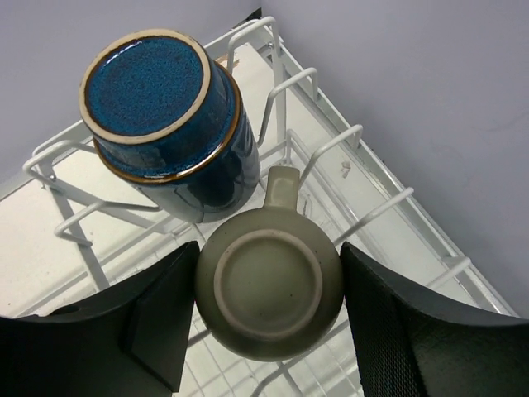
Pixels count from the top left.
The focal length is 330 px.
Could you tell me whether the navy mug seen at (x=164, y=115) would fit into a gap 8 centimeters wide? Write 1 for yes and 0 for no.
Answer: 1
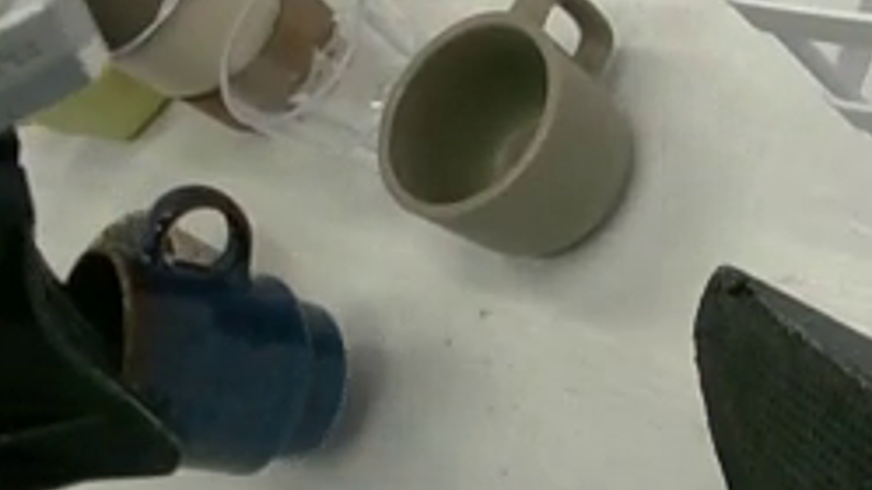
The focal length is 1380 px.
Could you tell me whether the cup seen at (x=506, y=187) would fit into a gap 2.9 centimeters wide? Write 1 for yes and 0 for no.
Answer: 0
